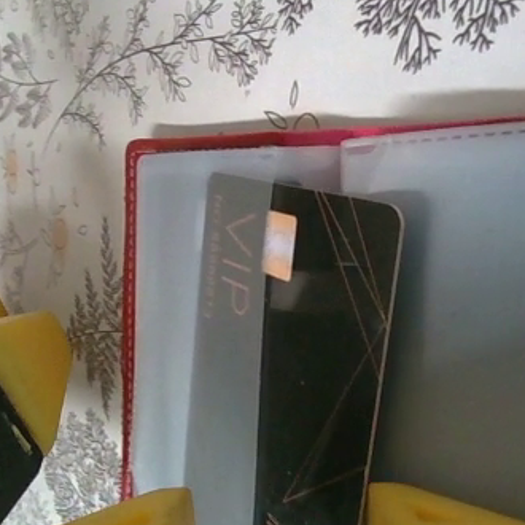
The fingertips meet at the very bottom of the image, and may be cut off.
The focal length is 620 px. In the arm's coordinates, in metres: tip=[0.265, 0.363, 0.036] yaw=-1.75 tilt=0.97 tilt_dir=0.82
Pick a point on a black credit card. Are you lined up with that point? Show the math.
Black credit card: at (320, 374)
Going straight down, the gripper lands at: (348, 494)
Gap right in the image ≈ -0.006 m
Gap up in the image ≈ 0.019 m
Image right, in the arm's axes = (cos(yaw), sin(yaw)) = (cos(-1.75), sin(-1.75)) = (-0.178, -0.984)
Image up, in the arm's axes = (-sin(yaw), cos(yaw)) = (0.984, -0.178)
Move = gap right · image right + gap up · image up = -0.006 · (-0.178, -0.984) + 0.019 · (0.984, -0.178) = (0.020, 0.003) m
Goal = tip + move = (0.265, 0.363) + (0.020, 0.003) = (0.285, 0.366) m
Distance to move = √(0.020² + 0.003²) = 0.02022 m
Lined up (within 0.02 m)? 0.02022 ≥ 0.02, so no
